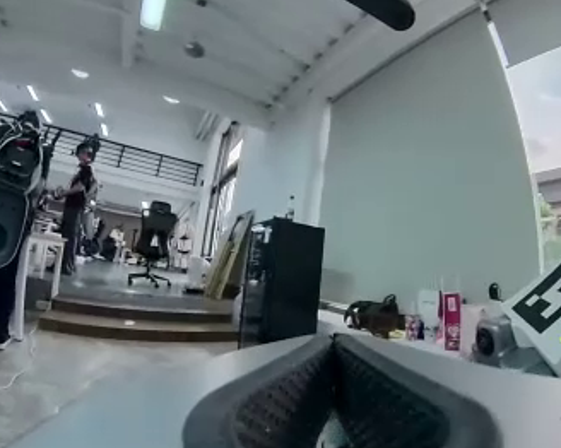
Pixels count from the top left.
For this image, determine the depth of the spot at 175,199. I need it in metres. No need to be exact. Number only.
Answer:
7.15
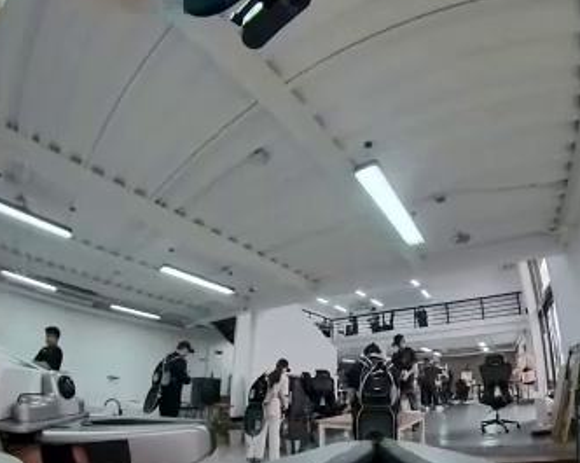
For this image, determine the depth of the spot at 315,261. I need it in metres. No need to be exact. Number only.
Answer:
4.09
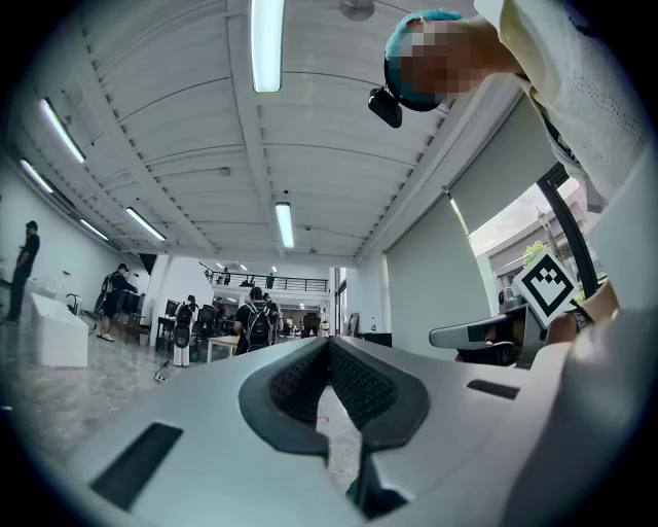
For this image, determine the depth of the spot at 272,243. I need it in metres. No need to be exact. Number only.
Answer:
3.65
